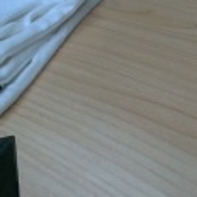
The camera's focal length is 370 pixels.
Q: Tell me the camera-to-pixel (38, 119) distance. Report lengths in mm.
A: 225
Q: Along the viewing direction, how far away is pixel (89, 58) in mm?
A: 269
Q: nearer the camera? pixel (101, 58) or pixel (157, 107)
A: pixel (157, 107)
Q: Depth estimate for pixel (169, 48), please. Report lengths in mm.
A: 271
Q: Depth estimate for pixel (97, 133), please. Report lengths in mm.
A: 212
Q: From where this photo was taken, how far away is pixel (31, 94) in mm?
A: 244
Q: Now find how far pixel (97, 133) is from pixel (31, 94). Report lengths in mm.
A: 58
